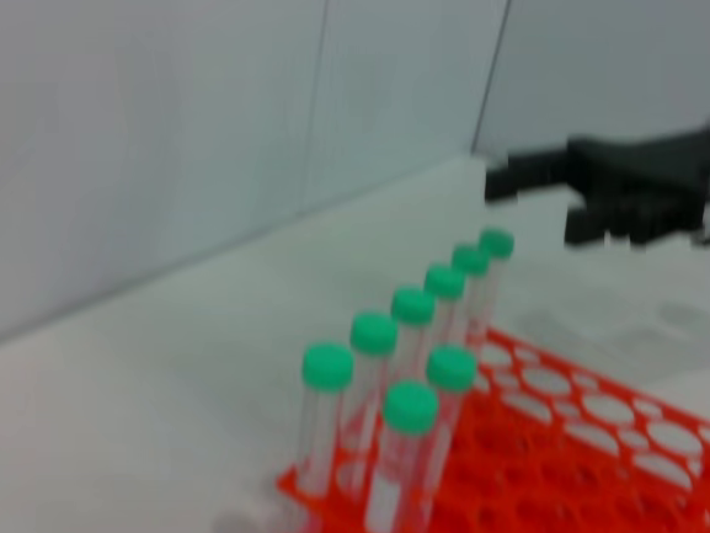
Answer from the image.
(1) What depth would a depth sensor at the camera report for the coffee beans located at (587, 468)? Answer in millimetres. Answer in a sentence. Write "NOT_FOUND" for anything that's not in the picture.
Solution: NOT_FOUND
